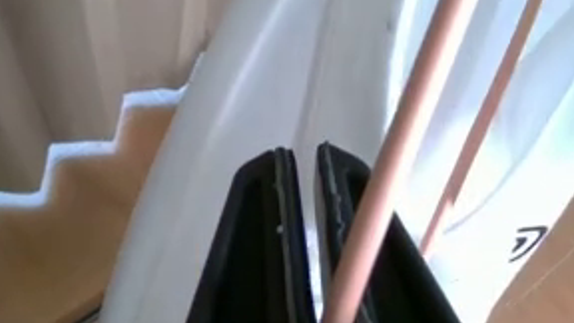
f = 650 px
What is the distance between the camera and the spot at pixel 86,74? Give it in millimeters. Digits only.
1188
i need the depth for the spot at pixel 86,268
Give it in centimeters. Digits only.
129.0
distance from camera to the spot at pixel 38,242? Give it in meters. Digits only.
1.308
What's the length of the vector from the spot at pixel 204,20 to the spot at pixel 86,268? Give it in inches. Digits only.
21.9
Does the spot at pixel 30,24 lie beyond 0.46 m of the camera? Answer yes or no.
yes
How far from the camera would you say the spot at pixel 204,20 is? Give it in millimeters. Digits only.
1332
